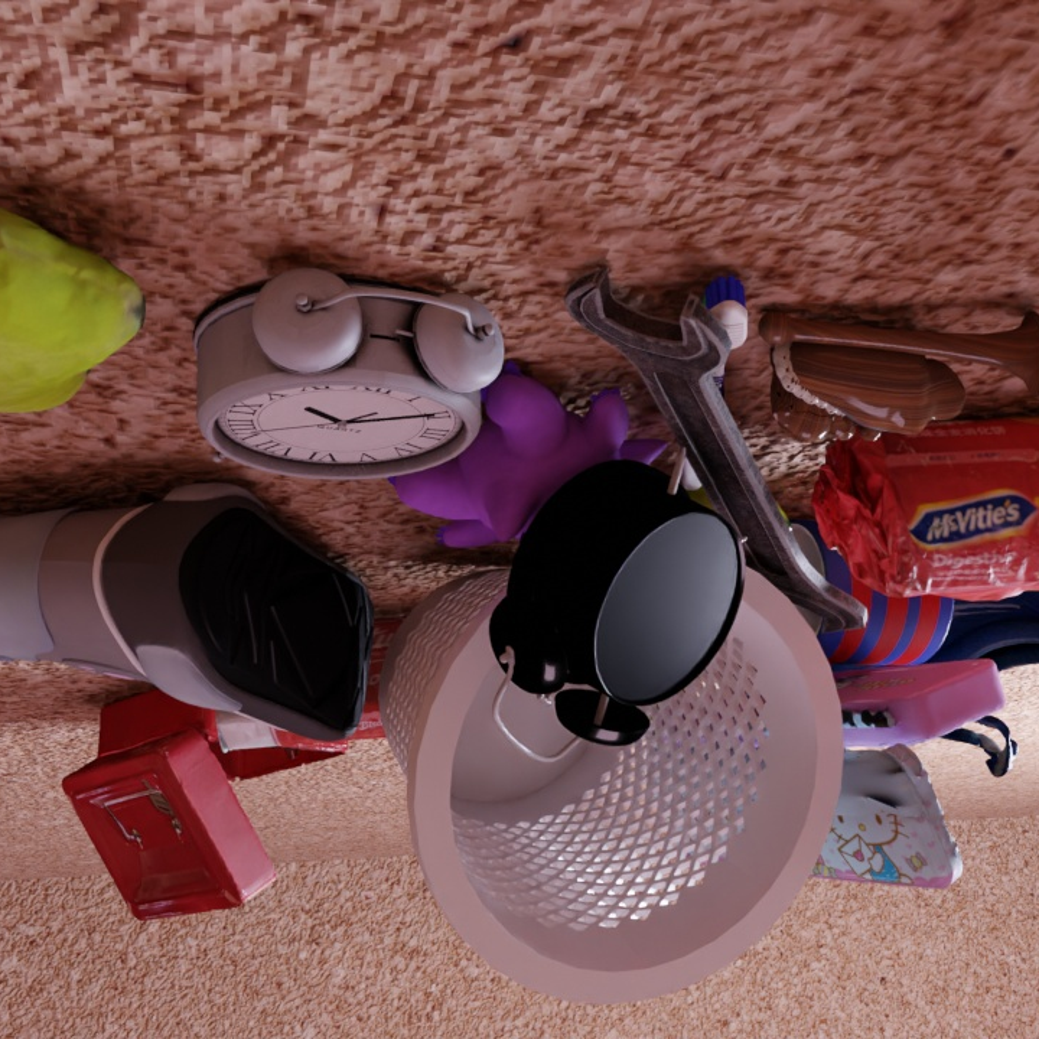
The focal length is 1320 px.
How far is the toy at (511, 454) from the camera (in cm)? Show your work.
Opposite edges: (449, 547), (615, 389)
Real size ≈ 9.0 cm
Size in the image = sqrt((615 - 449)^2 + (547 - 389)^2) = 229 px
Depth = focal length * real size / size in the image = 1320 * 9.0 / 229 = 51.9 cm
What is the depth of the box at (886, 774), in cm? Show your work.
Opposite edges: (913, 664), (913, 886)
Real size ≈ 11.4 cm
Size in the image = 886 - 664 = 222 px
Depth = focal length * real size / size in the image = 1320 * 11.4 / 222 = 67.8 cm
